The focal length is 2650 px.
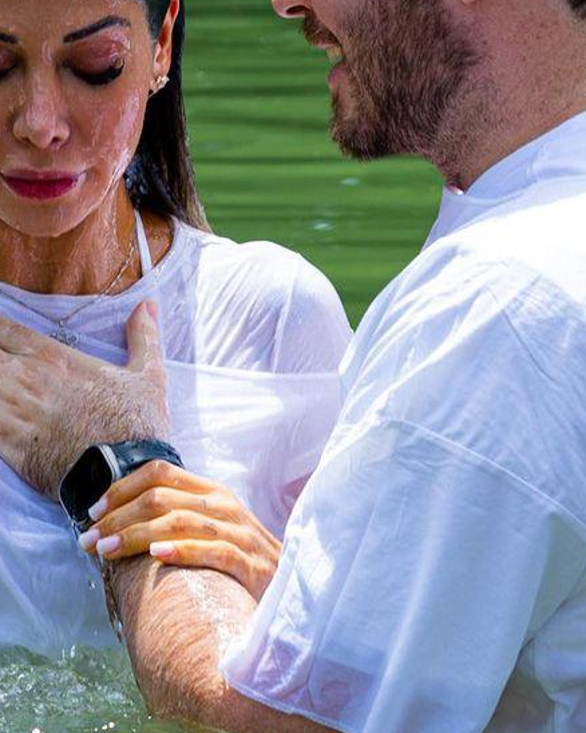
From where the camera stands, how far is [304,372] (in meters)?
3.95

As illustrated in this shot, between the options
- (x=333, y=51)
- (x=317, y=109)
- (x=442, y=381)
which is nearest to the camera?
(x=442, y=381)

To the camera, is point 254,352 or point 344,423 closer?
point 344,423

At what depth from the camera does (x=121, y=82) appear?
3.74 m

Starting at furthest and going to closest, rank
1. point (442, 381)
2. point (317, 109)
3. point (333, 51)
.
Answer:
point (317, 109), point (333, 51), point (442, 381)

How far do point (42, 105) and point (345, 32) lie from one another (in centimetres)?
57

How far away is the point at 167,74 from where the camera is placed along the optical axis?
393 cm

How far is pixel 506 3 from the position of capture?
310 cm

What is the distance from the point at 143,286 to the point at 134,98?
0.34 metres

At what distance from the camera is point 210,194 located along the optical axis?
7061mm

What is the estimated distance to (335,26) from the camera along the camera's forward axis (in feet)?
10.8

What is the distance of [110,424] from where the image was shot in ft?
12.2

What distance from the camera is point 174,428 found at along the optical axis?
12.6 feet

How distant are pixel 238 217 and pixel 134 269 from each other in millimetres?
2824

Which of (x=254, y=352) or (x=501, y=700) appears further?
(x=254, y=352)

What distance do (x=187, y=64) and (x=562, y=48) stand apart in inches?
226

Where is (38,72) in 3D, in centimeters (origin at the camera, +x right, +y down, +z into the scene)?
(-35, -41, 367)

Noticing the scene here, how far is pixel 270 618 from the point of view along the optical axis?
9.98 ft

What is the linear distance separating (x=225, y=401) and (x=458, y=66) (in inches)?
35.5

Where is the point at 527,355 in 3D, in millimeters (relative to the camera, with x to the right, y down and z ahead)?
(248, -12, 2809)

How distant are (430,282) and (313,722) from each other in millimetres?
531

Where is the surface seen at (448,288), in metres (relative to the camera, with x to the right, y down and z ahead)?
(0.17, -0.08, 2.87)

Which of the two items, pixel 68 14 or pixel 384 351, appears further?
pixel 68 14
